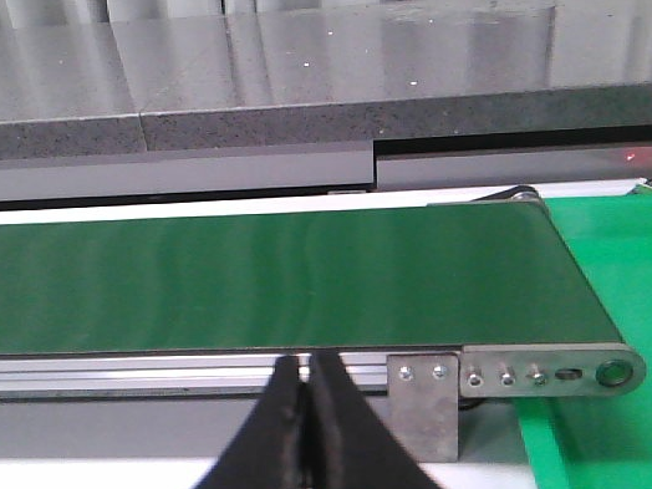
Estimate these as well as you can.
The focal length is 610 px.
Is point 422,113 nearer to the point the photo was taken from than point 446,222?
no
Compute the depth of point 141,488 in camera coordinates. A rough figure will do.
about 318 mm
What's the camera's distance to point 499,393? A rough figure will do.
about 291 mm
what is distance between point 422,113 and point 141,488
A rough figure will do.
about 398 mm
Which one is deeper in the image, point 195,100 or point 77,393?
point 195,100
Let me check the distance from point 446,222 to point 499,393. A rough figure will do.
about 138 mm
